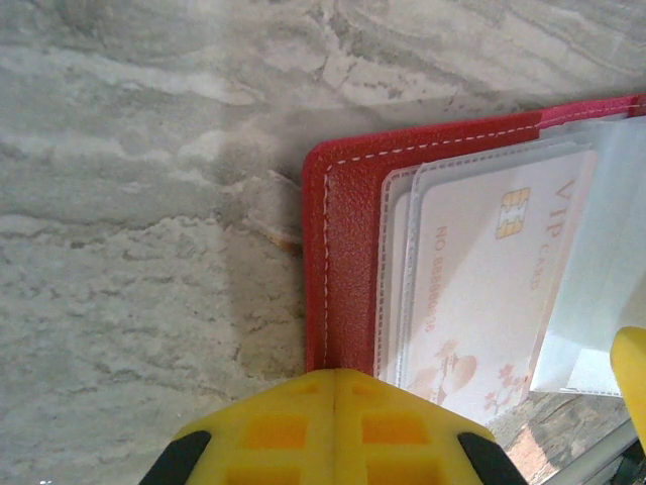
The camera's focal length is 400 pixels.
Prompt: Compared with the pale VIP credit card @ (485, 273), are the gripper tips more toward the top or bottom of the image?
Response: bottom

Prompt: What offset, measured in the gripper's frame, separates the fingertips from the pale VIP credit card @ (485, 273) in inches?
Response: right by 1.4 / up by 0.9 / forward by 0.6

